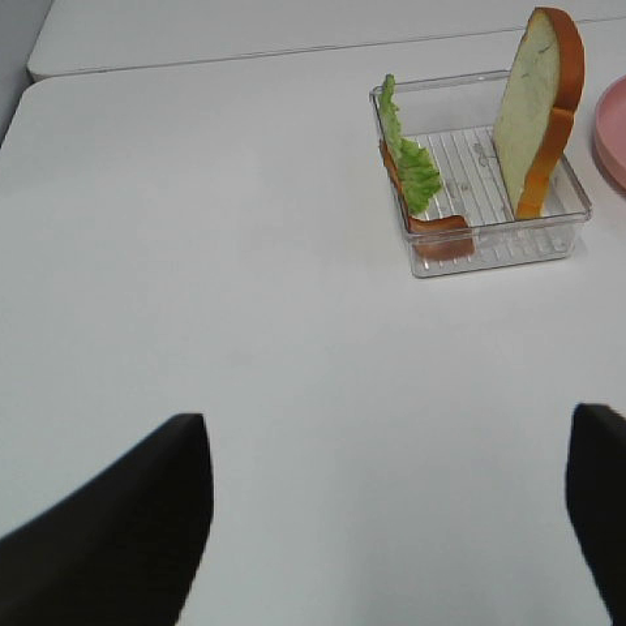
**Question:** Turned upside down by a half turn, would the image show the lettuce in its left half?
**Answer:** Yes

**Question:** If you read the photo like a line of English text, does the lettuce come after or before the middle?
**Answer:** After

